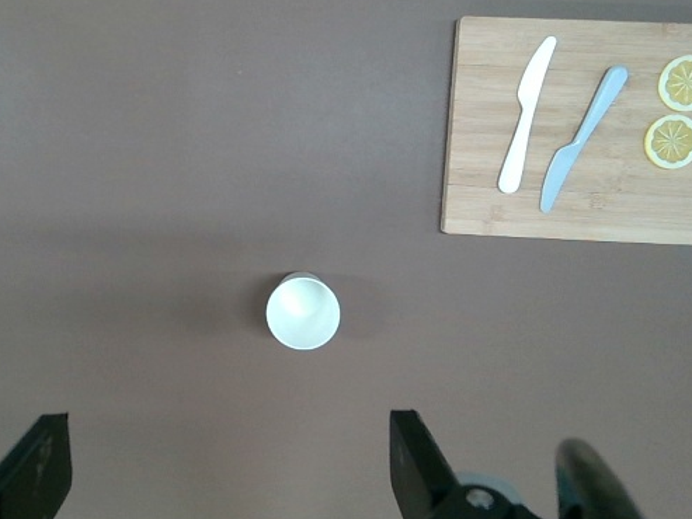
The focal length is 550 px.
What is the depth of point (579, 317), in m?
0.626
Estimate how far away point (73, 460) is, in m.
0.674
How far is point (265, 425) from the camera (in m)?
0.658
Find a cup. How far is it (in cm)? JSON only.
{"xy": [301, 310], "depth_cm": 56.6}
